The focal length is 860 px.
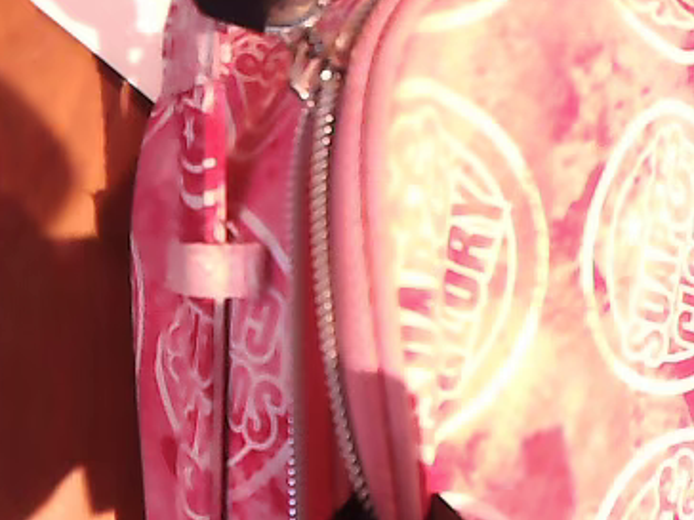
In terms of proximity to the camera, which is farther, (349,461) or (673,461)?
(673,461)

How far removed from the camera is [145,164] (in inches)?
7.08

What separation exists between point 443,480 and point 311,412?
0.074ft

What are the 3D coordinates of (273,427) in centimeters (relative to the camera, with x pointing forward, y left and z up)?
(13.9, 1.2, -2.7)

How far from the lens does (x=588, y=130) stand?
14.9 centimetres

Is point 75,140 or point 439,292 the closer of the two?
point 439,292

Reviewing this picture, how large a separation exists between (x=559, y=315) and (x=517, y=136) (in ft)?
0.099

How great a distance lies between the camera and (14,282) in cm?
20.5

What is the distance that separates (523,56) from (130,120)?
0.113 meters

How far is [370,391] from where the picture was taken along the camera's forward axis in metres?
0.115

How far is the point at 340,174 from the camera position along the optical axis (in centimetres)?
12.0

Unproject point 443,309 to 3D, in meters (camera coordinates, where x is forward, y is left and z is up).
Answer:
(0.128, -0.014, -0.007)

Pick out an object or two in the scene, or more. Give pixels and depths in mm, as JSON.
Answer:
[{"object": "zipper", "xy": [326, 261], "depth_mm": 120}]

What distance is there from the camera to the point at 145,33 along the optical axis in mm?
222

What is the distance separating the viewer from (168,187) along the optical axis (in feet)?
0.540

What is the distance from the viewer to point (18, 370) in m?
0.205

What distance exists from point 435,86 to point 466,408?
0.049 m
